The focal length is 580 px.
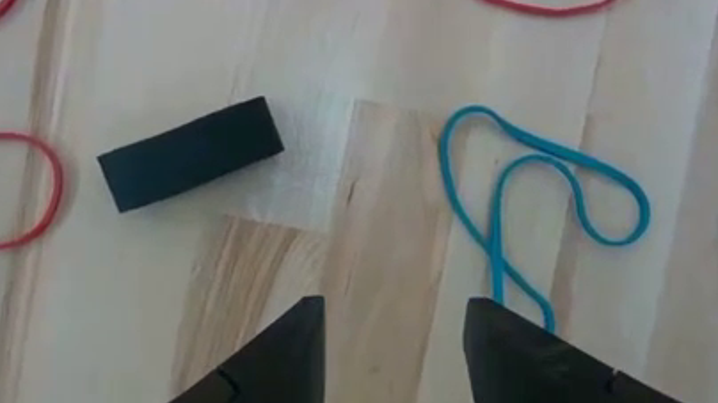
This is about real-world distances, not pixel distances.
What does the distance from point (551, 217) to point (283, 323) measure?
0.152 metres

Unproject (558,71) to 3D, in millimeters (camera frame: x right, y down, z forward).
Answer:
(74, -48, 216)

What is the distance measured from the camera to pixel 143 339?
0.625 feet

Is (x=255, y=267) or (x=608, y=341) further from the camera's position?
(x=608, y=341)

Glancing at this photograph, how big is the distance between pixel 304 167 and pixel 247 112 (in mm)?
30

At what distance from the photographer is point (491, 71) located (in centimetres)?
21.1

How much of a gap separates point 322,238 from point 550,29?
0.373 ft

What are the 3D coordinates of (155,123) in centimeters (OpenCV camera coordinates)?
(-6.8, -2.6, 19.0)

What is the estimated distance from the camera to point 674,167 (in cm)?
22.5

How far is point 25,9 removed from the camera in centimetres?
18.2

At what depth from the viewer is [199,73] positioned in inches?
7.58

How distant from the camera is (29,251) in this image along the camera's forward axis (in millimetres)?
183

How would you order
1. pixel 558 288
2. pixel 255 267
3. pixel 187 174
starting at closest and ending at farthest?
pixel 187 174 < pixel 255 267 < pixel 558 288

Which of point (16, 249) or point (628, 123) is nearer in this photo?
point (16, 249)

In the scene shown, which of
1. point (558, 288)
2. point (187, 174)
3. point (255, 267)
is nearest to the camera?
point (187, 174)

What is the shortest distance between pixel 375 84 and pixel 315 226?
5.4 centimetres

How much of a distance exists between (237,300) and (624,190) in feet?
0.494

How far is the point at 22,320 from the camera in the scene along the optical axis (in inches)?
7.21

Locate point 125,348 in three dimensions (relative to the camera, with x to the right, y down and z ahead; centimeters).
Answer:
(-7.9, 5.0, 18.9)

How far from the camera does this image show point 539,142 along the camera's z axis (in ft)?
0.704

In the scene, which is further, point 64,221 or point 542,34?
point 542,34

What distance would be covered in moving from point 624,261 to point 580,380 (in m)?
0.168

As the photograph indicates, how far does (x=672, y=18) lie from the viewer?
224 millimetres
